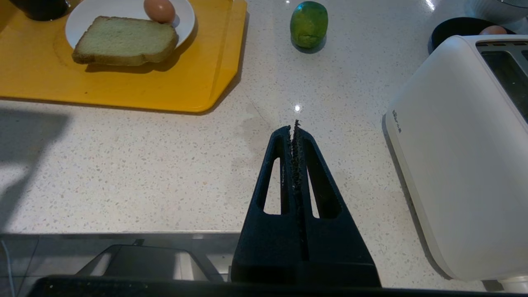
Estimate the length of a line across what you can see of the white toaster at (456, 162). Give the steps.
True size ≈ 24.7 cm
Edges: (456, 34), (456, 278)
Size in pixels = 278 − 34 = 244 px
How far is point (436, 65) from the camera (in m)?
0.27
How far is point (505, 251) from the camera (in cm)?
21.2
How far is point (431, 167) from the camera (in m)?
0.29
